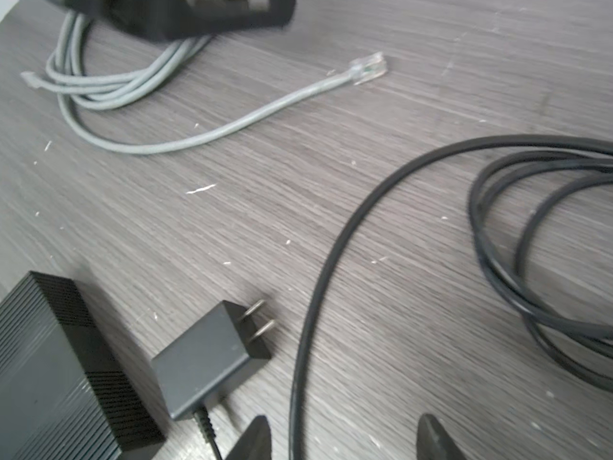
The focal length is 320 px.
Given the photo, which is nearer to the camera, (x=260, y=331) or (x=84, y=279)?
(x=260, y=331)

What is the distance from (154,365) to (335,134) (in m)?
0.17

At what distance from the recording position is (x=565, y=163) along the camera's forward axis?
0.15 metres

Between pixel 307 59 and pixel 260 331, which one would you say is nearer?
pixel 260 331

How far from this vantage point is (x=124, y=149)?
284 mm

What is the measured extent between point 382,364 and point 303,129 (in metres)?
0.15

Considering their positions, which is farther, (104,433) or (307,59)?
(307,59)

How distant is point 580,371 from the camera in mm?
115

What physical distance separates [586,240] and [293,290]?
0.15 m

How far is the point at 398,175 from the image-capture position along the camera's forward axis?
0.19 metres

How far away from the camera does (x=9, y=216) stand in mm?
315

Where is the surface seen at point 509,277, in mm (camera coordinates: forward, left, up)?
(130, -89, -20)

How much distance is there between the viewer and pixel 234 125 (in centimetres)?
24.7

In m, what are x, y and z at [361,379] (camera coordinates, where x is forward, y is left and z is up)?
(0.160, -0.029, -0.072)

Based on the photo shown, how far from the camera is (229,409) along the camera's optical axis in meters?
0.18

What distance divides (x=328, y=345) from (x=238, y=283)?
0.228ft

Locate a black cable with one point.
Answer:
(317, 303)

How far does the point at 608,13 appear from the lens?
0.587ft
